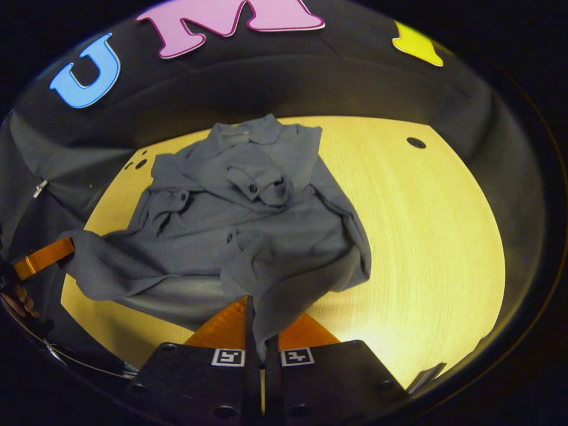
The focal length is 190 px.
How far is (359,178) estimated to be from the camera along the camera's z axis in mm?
341

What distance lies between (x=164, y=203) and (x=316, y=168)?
294mm

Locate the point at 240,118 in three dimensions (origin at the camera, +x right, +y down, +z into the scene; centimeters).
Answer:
(-12.3, -33.6, 50.8)

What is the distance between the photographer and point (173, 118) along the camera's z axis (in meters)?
0.453

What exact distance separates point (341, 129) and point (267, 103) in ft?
0.732

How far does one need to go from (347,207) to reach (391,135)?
0.352 metres

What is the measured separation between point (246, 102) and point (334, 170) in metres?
0.334

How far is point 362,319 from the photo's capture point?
0.630ft

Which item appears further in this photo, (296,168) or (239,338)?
(296,168)

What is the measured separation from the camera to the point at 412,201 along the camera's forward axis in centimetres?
29.2

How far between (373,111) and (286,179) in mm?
445

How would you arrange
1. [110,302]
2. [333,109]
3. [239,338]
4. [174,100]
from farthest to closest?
[333,109] > [174,100] > [110,302] > [239,338]

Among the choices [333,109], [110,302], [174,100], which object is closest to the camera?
[110,302]

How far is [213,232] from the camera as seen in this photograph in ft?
0.923

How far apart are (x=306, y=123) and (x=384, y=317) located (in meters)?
0.544

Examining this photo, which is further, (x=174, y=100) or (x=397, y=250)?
(x=174, y=100)

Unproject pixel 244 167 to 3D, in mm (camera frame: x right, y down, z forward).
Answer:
(-61, -84, 291)

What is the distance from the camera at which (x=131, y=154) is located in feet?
1.874

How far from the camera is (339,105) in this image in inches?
17.87

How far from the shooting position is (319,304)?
213 mm

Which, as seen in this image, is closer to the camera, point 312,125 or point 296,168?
point 296,168

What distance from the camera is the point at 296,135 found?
0.432 meters

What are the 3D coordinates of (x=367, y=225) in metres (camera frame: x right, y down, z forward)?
(0.132, 0.021, 0.279)
